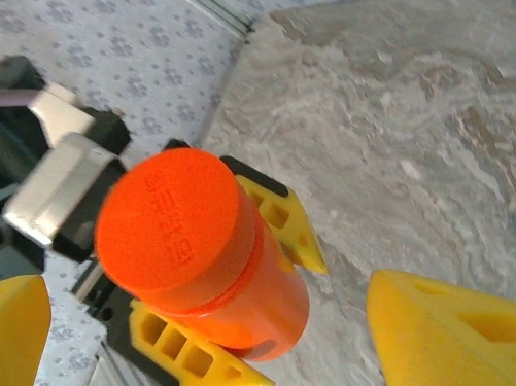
The orange pill bottle has a width of 47 millimeters.
